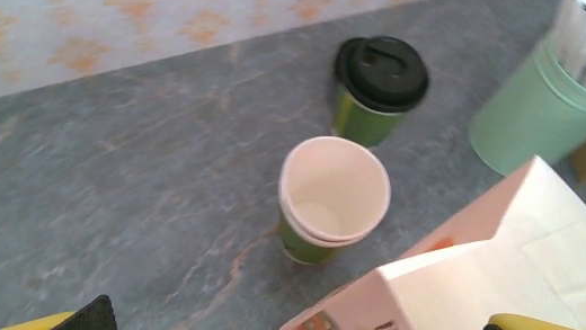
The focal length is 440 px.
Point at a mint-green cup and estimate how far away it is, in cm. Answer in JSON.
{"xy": [542, 114], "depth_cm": 44.2}
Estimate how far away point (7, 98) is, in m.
0.489
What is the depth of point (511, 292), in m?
0.179
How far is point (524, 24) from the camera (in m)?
0.666
